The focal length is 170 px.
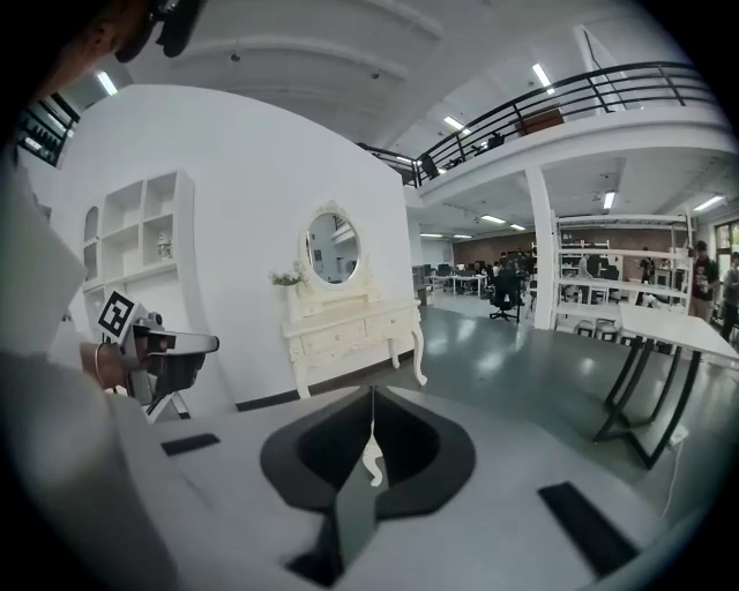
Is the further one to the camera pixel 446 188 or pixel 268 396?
pixel 446 188

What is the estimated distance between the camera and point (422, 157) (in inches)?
132.03

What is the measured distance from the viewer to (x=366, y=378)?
5.226ft

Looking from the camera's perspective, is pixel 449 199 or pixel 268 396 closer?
pixel 268 396

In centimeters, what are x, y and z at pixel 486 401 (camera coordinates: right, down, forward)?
(87.1, 77.8, 106.3)

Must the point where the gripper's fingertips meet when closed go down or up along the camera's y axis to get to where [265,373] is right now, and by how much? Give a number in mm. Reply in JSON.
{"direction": "down", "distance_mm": 553}

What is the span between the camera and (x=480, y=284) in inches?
202.83

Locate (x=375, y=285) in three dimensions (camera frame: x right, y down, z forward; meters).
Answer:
(0.038, -0.107, 1.477)

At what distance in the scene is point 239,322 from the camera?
108.9 centimetres

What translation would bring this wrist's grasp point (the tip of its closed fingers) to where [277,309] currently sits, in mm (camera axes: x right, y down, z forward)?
(-702, 36, 1118)

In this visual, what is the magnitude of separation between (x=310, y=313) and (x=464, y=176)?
3360mm

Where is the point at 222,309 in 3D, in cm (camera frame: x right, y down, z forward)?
(-106.4, 8.4, 102.1)

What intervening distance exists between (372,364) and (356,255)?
1.05 m

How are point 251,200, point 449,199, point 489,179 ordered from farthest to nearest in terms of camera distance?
1. point 449,199
2. point 489,179
3. point 251,200

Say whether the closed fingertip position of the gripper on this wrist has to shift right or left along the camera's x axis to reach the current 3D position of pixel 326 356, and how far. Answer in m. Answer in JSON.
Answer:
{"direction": "left", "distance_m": 0.254}

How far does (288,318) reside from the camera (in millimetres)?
1263

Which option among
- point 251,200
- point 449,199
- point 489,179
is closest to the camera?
point 251,200

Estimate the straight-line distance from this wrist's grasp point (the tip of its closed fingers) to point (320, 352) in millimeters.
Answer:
921

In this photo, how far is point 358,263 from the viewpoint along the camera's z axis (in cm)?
143.3

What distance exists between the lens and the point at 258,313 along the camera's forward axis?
1.15 metres

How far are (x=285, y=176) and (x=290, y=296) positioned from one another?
3.136ft

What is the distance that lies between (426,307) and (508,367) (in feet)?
9.38

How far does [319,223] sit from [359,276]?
0.54 m

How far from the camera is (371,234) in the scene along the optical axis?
1.48m

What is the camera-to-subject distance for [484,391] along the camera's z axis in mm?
1169

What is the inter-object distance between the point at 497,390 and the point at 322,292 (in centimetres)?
160.9

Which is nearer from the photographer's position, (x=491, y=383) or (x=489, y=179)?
(x=491, y=383)
